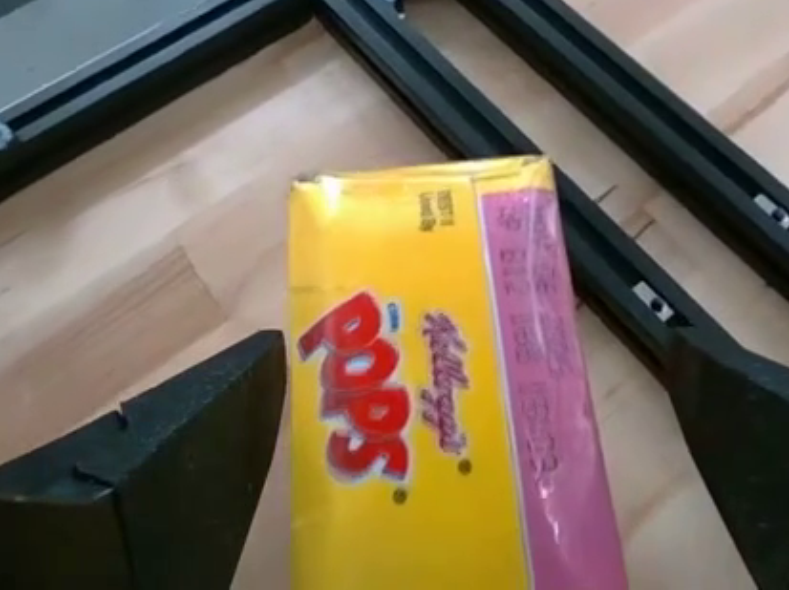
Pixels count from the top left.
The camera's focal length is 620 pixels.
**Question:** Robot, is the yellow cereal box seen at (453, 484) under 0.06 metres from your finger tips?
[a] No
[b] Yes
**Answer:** [b]

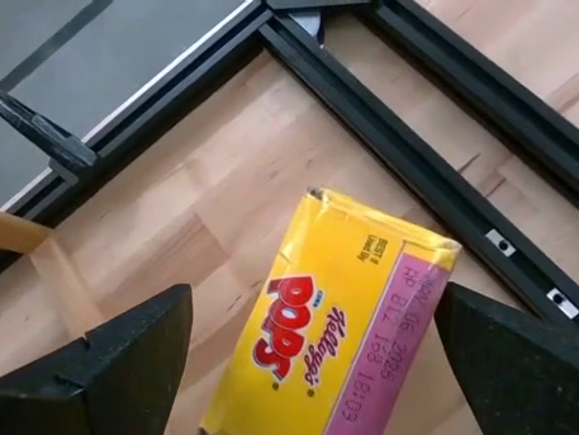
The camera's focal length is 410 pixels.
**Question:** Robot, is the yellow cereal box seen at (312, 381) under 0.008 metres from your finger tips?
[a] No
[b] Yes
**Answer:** [a]

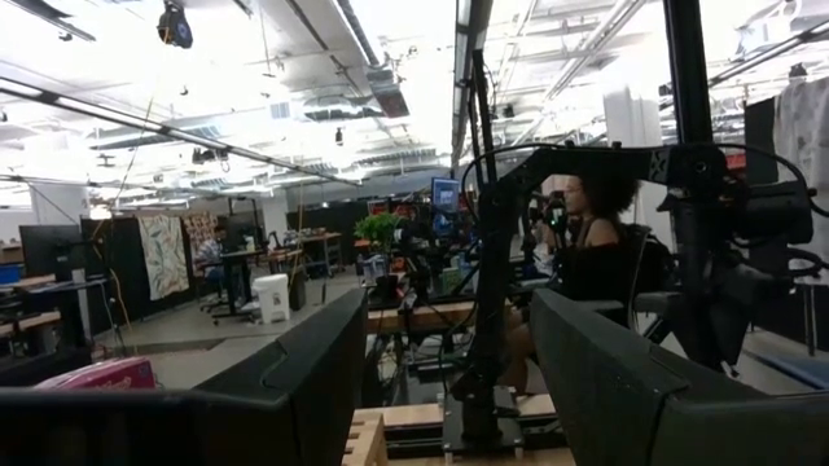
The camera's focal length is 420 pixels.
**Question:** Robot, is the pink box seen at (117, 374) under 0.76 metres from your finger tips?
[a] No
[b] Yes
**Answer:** [b]

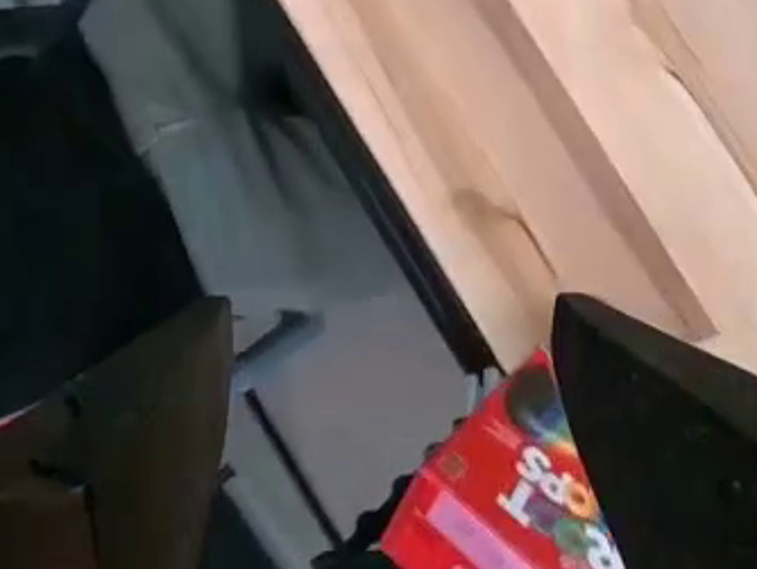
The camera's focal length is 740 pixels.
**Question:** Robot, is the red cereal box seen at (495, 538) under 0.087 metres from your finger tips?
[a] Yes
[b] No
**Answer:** [b]

